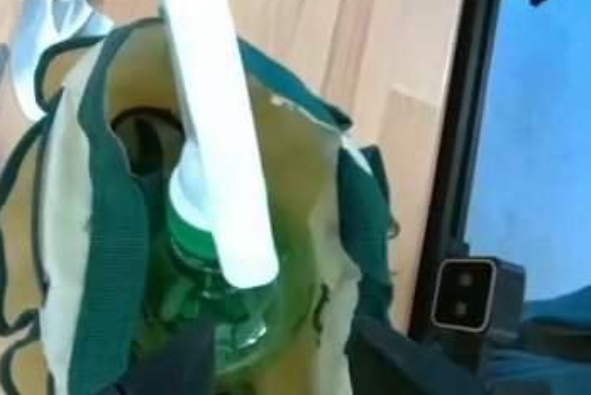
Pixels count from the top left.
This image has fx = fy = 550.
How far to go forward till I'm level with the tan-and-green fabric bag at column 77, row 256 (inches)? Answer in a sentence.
The gripper's remaining advance to be level with the tan-and-green fabric bag at column 77, row 256 is 2.5 inches.
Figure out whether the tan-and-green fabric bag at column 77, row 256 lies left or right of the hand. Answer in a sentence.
To center on the tan-and-green fabric bag at column 77, row 256, the arm must translate left.
